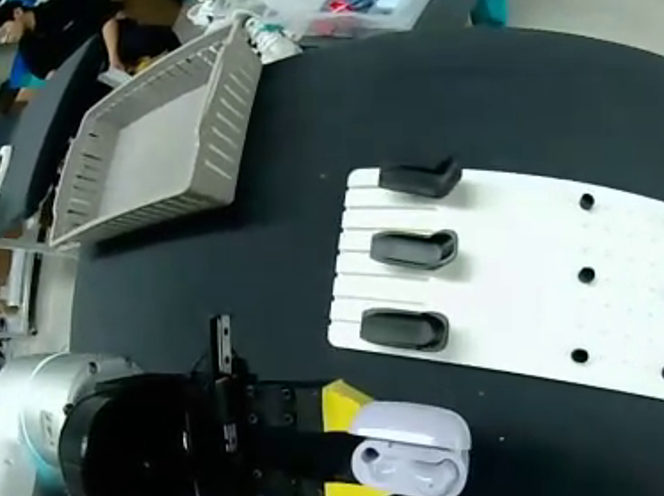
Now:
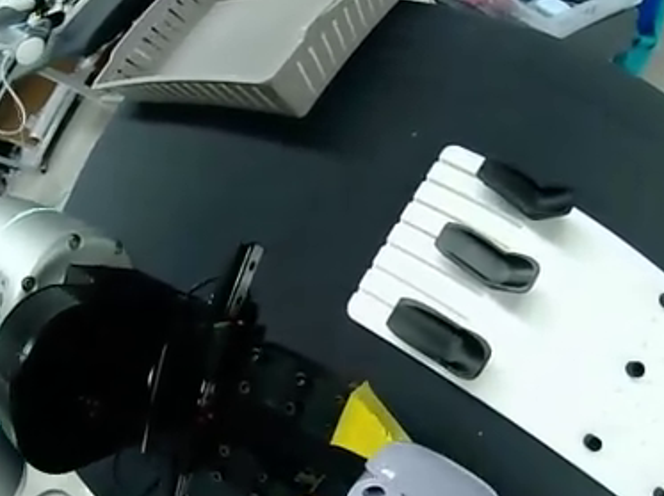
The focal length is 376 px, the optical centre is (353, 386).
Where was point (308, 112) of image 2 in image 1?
[235, 197]
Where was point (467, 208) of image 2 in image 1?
[386, 216]
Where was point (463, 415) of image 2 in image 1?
[459, 383]
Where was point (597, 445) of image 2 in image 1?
[584, 356]
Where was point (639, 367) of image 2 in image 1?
[589, 271]
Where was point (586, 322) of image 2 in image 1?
[523, 258]
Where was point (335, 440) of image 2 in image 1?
[326, 427]
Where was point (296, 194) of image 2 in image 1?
[252, 267]
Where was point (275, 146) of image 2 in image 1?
[219, 235]
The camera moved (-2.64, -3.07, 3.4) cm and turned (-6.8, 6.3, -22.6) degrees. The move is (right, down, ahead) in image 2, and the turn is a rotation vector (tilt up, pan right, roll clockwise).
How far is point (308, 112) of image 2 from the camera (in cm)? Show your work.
Match in image 1: (235, 197)
Lens distortion: too large to triangulate
Depth by eye: about 27.8 cm
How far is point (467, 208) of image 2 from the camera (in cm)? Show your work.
Match in image 1: (386, 216)
Lens distortion: too large to triangulate
Depth by eye: about 24.0 cm
